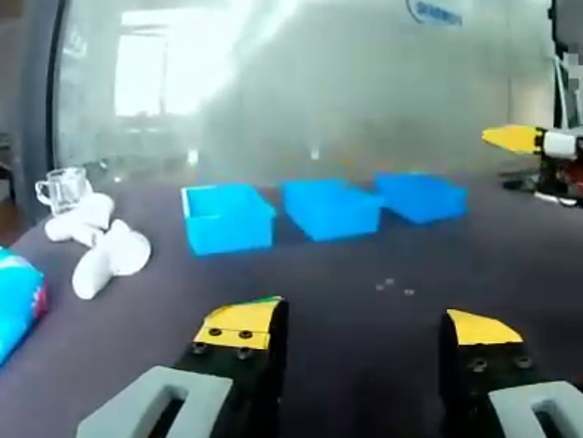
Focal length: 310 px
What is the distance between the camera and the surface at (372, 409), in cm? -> Approx. 17.1 centimeters.
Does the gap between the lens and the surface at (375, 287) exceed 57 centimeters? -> No.
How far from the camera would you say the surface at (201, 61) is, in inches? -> Approx. 24.7 inches.
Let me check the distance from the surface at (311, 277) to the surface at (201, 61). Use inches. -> Approx. 21.6 inches.
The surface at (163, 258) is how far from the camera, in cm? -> Approx. 38.0 centimeters.
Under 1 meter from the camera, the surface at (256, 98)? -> Yes.
